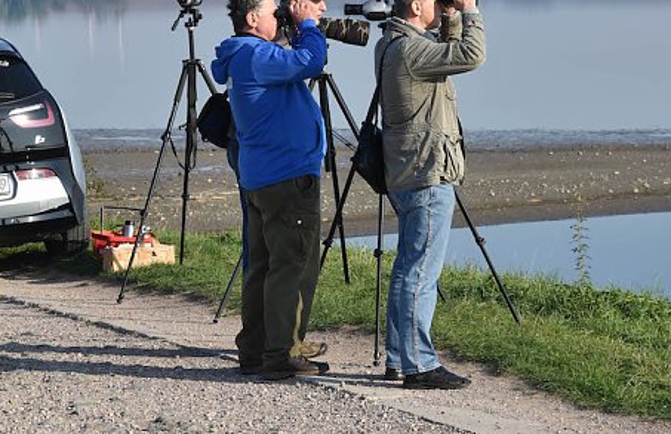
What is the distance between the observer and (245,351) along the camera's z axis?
8.77m

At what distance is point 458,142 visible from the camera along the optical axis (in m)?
8.17

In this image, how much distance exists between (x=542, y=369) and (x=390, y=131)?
1.42 m

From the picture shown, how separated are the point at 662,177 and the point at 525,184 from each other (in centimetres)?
220

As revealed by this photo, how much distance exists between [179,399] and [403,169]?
4.68ft

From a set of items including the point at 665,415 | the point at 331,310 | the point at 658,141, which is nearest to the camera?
the point at 665,415

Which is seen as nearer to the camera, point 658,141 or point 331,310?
point 331,310

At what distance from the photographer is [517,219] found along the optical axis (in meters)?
21.2

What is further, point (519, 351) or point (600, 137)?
point (600, 137)

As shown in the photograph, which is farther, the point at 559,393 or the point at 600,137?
the point at 600,137

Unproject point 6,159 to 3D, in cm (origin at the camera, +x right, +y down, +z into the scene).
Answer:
(-209, -37, 1171)

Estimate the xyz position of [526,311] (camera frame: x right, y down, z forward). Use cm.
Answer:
(107, 53, 1038)

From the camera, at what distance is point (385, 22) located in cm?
817

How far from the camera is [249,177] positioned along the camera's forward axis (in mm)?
8462

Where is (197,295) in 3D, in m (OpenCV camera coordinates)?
(-0.84, 0.48, 11.28)

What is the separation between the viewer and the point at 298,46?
8.17 metres

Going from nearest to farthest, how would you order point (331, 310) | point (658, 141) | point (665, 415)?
point (665, 415) → point (331, 310) → point (658, 141)

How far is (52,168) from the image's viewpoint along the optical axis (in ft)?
39.0

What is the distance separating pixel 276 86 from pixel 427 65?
799 millimetres

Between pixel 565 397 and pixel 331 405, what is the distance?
3.44 feet

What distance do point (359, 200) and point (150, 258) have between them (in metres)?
9.72

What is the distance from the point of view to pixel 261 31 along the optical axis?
8506 mm

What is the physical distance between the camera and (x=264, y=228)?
8.54 metres
